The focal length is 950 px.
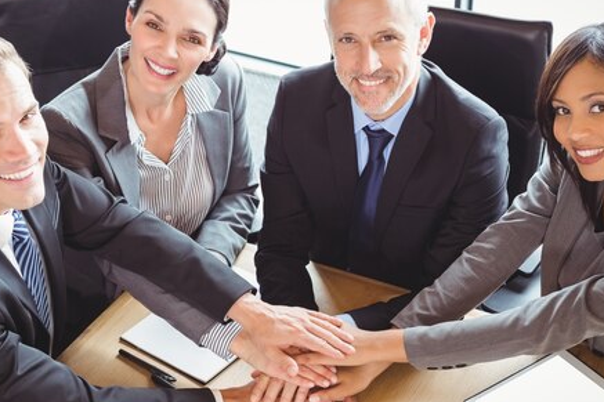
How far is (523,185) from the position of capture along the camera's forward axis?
2542 mm

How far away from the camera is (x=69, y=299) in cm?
232

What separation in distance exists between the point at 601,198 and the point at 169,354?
94cm

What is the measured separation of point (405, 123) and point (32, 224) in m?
0.86

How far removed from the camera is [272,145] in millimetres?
2320

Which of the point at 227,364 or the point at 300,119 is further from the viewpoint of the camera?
the point at 300,119

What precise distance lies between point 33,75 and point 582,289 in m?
1.63

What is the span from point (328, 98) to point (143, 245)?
1.91 ft

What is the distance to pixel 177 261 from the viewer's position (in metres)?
2.04

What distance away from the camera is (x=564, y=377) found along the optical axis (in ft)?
6.11

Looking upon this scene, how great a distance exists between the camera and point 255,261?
88.8 inches

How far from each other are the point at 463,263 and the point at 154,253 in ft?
2.23

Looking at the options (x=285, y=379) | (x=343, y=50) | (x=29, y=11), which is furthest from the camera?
(x=29, y=11)

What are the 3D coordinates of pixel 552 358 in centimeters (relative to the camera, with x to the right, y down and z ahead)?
(50, 32, 191)

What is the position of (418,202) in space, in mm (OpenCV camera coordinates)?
(273, 3, 2231)

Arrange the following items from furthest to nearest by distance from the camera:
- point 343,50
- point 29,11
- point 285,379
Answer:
1. point 29,11
2. point 343,50
3. point 285,379

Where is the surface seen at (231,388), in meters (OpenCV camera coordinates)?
(-0.13, 0.36, 1.81)

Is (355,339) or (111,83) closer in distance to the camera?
(355,339)

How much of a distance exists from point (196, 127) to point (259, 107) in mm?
1965

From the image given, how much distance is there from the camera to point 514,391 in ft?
6.01

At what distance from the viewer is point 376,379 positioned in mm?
1895

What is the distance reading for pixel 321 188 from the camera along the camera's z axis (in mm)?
2307

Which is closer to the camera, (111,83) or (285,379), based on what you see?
(285,379)
